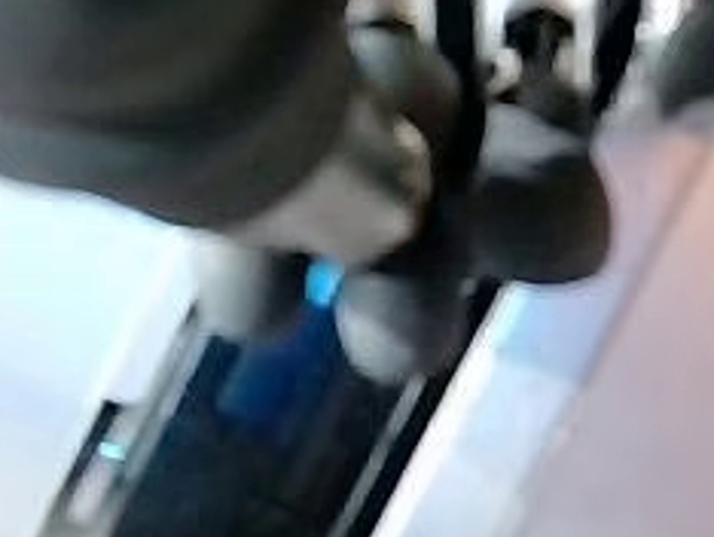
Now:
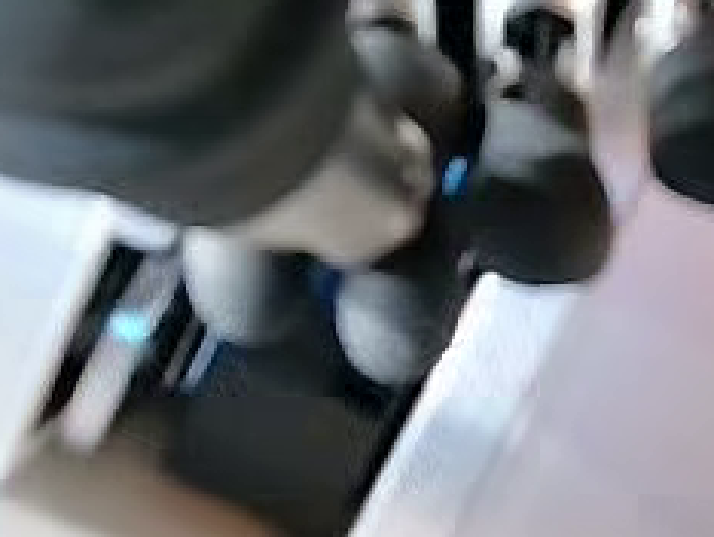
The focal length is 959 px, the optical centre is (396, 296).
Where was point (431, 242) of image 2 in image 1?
on the gripper
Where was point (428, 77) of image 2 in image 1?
on the gripper
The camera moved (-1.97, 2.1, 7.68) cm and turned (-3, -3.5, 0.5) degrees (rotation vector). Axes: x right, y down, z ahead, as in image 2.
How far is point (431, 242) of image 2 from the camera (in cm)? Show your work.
Same point in image 1: it moves with the camera, so can't triangulate
Depth by eye ~ 11.1 cm
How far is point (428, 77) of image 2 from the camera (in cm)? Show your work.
Same point in image 1: it moves with the camera, so can't triangulate
Depth by eye ~ 11.8 cm
